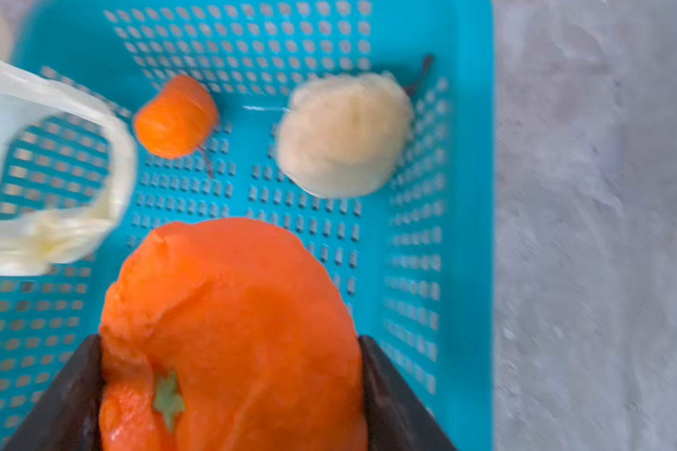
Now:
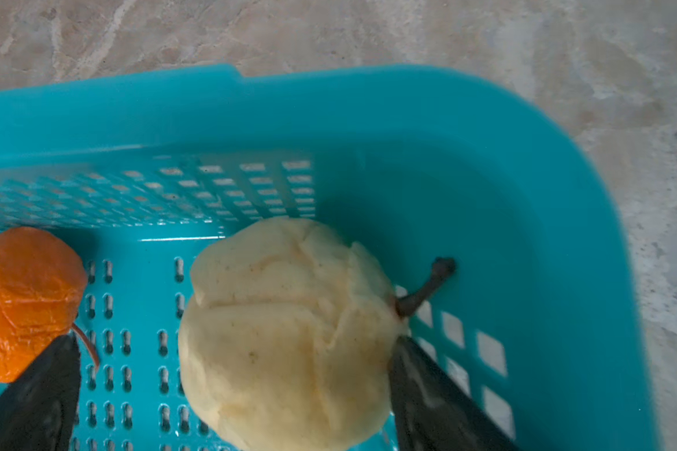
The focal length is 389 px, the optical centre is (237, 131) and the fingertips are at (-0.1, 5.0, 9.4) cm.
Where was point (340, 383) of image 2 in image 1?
[371, 115]
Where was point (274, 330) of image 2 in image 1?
[339, 94]
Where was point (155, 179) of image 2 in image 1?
[289, 18]
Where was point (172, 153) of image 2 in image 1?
out of view
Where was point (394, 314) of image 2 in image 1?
[402, 90]
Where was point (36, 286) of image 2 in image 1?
[199, 101]
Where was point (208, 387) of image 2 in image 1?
[297, 127]
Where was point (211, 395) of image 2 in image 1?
[300, 130]
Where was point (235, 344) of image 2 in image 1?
[317, 101]
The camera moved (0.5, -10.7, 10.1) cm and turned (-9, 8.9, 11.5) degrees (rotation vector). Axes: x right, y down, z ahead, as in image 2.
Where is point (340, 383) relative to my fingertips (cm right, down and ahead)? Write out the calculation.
Same point in image 1: (371, 115)
Lens distortion: small
Without the rotation = (371, 115) rotated by (9, -8.9, -11.5) degrees = (297, 35)
Parallax in y = 35 − 383 = -348 px
Pixels from centre = 35 − 131 = -96 px
Depth = (focal length × move down − pixels from centre × move ahead) ÷ parallax = (389 × (-10.7) − (-96) × 10.1) ÷ (-348) = (-4162.3 − (-969.6)) ÷ (-348) = -3192.7 ÷ (-348) = 9.2 cm
Right of the camera ≈ 2.5 cm
Down from the camera ≈ 5.6 cm
Offset = (right, down, depth) − fingertips = (2.5, 5.6, 9.2) − (-0.1, 5.0, 9.4) = (2.6, 0.6, -0.2) cm
Between the fingers? maybe
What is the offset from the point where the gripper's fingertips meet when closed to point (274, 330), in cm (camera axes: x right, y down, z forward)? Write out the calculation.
Same point in image 1: (339, 94)
Lens distortion: small
Without the rotation = (339, 94) rotated by (9, -8.9, -11.5) degrees = (263, 19)
Parallax in y = 19 − 330 = -311 px
Pixels from centre = 19 − 131 = -112 px
Depth = (focal length × move down − pixels from centre × move ahead) ÷ parallax = (389 × (-10.7) − (-112) × 10.1) ÷ (-311) = (-4162.3 − (-1131.2)) ÷ (-311) = -3031.1 ÷ (-311) = 9.7 cm
Right of the camera ≈ 0.9 cm
Down from the camera ≈ 4.7 cm
Offset = (right, down, depth) − fingertips = (0.9, 4.7, 9.7) − (-0.1, 5.0, 9.4) = (1.0, -0.3, 0.3) cm
Between the fingers? yes
